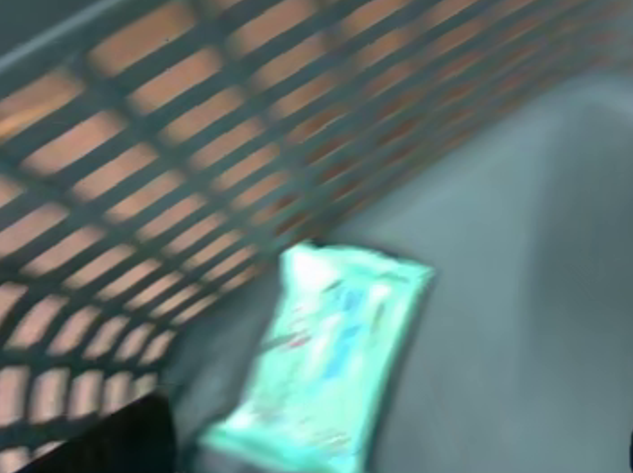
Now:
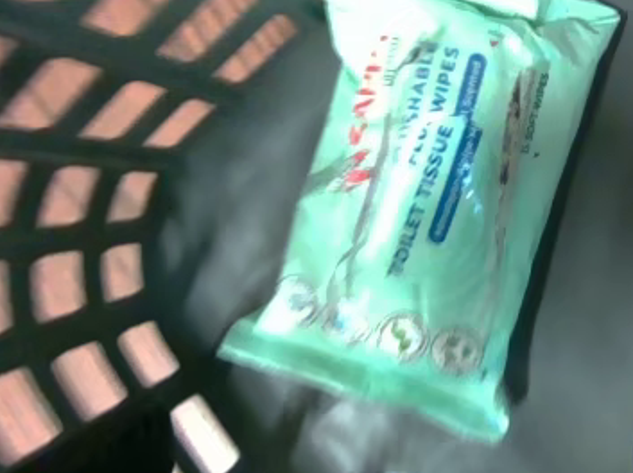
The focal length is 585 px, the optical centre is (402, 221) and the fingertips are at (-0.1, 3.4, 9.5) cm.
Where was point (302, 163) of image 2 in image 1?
[255, 339]
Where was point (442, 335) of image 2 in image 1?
[332, 432]
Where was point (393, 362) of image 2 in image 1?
[303, 446]
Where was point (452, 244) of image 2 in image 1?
[344, 381]
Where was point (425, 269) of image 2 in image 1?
[327, 394]
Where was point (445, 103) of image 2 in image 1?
[345, 310]
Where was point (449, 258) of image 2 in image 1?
[342, 389]
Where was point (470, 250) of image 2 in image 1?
[352, 385]
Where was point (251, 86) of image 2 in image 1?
[234, 293]
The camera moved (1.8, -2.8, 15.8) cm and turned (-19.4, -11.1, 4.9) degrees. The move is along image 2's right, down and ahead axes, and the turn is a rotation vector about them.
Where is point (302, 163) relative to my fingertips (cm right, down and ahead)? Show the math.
Match in image 1: (255, 339)
Lens distortion: small
Corrected for the turn = (255, 339) rotated by (19.4, 11.1, -4.9) degrees = (375, 145)
Shift in x = 375 − 302 = 73 px
Pixels from centre = 375 − 402 = -27 px
Depth = (focal length × move right − pixels from centre × move ahead) / shift = (585 × 1.8 − (-27) × 15.8) / 73 = (1053 − (-426.6)) / 73 = 1479.6 / 73 = 20.3 cm
Right of the camera = (x − centre x) × depth / focal length = (302 − 402) × 20.3 / 585 = -3.5 cm
Down from the camera = (y − centre y) × depth / focal length = (163 − 221) × 20.3 / 585 = -2.0 cm
From the fingertips = (right, down, depth) − fingertips = (-3.5, -2.0, 20.3) − (-0.1, 3.4, 9.5) = (-3.4, -5.4, 10.8) cm
If I closed now, would that point be between the fingertips? no
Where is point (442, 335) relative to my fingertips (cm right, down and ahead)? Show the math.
Match in image 1: (332, 432)
Lens distortion: small
Corrected for the turn = (332, 432) rotated by (19.4, 11.1, -4.9) degrees = (456, 225)
Shift in y = 225 − 335 = -110 px
Pixels from centre = 225 − 221 = 4 px
Depth = (focal length × move down − pixels from centre × move ahead) / shift = (585 × (-2.8) − 4 × 15.8) / (-110) = (-1638 − 63.2) / (-110) = -1701.2 / (-110) = 15.5 cm
Right of the camera = (x − centre x) × depth / focal length = (442 − 402) × 15.5 / 585 = 1.1 cm
Down from the camera = (y − centre y) × depth / focal length = (335 − 221) × 15.5 / 585 = 3.0 cm
From the fingertips = (right, down, depth) − fingertips = (1.1, 3.0, 15.5) − (-0.1, 3.4, 9.5) = (1.2, -0.4, 6.0) cm
If I closed now, would that point be between the fingertips? no
